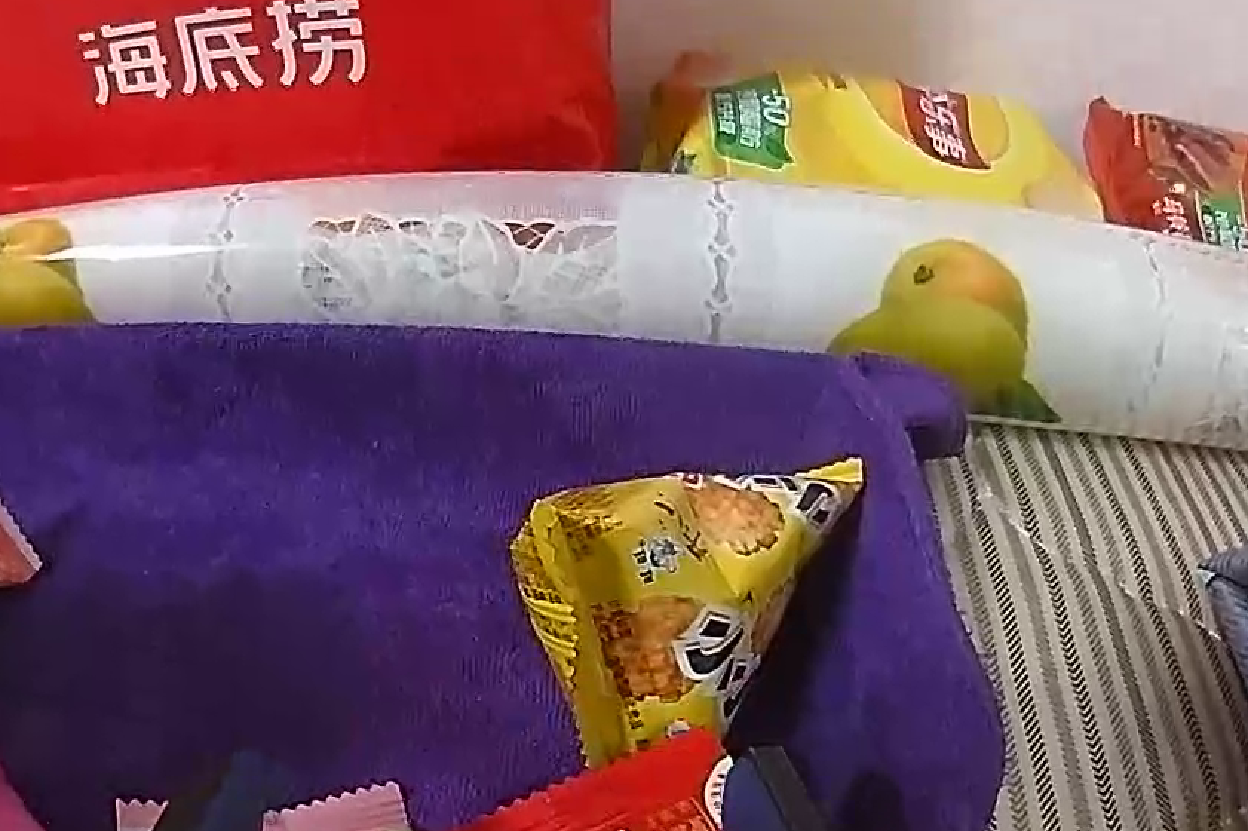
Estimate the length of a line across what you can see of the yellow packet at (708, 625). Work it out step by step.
Real size ≈ 4.2 cm
Opposite edges: (678, 475), (727, 719)
Size in the image = √((727 - 678)² + (719 - 475)²) = 249 px
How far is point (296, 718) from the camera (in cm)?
18.1
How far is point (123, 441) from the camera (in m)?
0.231
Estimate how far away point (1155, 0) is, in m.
0.258
